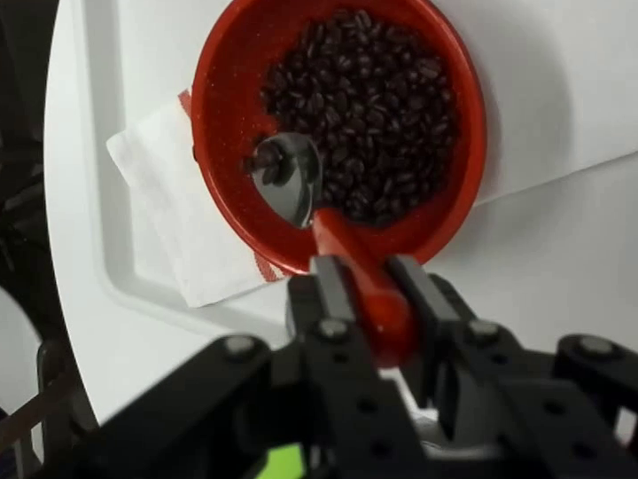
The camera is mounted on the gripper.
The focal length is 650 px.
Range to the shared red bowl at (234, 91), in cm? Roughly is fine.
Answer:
37 cm
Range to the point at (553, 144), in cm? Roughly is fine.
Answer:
32 cm
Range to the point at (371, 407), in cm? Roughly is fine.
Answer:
10 cm
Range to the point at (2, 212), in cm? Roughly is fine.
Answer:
144 cm
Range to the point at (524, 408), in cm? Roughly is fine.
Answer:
10 cm
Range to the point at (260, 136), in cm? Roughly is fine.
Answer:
38 cm
